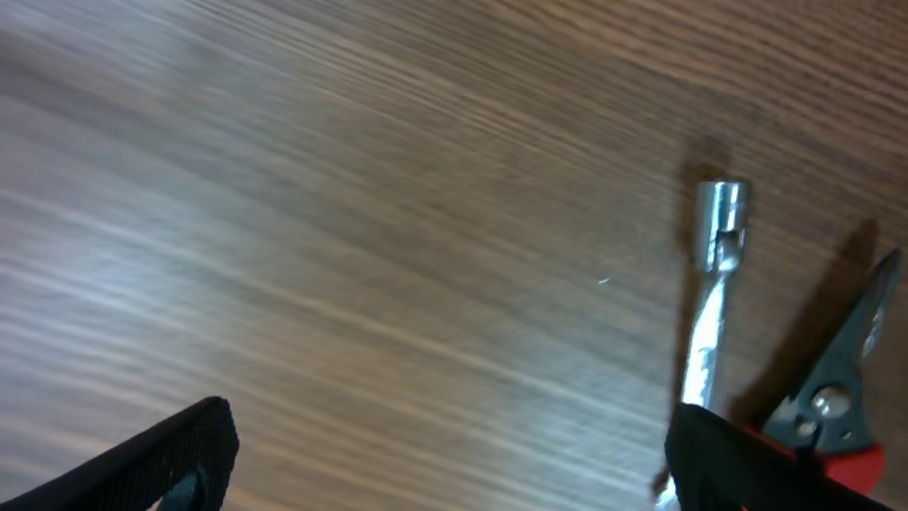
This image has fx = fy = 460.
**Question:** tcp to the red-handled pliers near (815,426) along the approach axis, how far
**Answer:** 61 millimetres

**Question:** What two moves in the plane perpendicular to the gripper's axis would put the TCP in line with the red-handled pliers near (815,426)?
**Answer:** right by 140 millimetres, down by 62 millimetres

